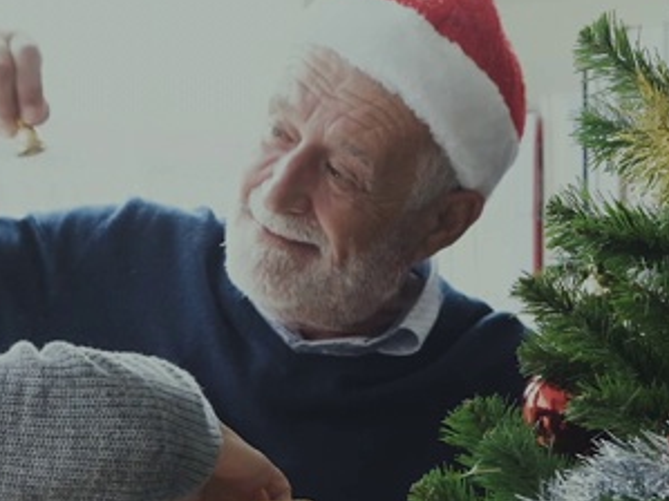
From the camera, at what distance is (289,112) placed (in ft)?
5.69

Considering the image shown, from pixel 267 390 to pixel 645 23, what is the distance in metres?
0.65

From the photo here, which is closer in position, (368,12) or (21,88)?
(21,88)

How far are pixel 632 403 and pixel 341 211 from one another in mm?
685

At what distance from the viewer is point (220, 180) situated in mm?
2313

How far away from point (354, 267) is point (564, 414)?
62 centimetres

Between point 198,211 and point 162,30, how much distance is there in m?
0.40

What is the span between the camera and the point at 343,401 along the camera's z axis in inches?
67.0

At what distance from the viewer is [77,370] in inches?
39.9

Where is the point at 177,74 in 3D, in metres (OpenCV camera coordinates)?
(-0.19, -0.21, 2.21)

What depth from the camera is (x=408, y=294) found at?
1838 mm

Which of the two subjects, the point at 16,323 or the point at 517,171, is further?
the point at 517,171

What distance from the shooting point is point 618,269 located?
111 centimetres

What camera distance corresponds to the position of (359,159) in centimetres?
172

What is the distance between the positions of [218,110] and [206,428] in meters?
1.18

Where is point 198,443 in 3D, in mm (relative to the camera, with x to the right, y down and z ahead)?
(-81, 115, 1081)

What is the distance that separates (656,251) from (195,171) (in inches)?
48.9

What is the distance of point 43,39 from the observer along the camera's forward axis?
6.88ft

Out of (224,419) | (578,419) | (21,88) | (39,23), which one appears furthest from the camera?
(39,23)

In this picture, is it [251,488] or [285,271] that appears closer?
[251,488]

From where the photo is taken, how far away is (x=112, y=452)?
101 cm

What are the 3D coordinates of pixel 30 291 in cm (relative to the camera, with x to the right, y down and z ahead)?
(-29, 4, 174)

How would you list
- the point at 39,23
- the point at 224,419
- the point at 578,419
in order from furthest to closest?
the point at 39,23 > the point at 224,419 > the point at 578,419
